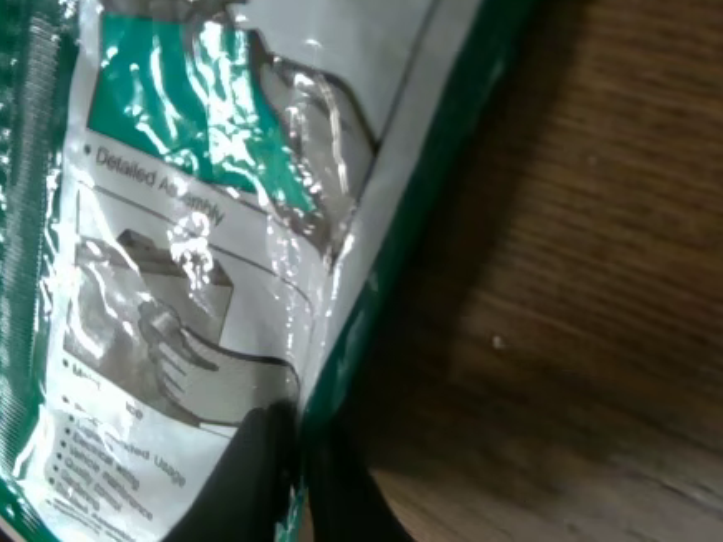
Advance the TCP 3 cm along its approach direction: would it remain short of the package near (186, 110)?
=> No.
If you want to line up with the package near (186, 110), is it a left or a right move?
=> Left.
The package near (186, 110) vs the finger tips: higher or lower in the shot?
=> Higher.
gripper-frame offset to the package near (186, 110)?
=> Left by 1.7 cm; up by 5.5 cm; forward by 1.3 cm.
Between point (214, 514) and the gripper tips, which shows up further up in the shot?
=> The gripper tips.
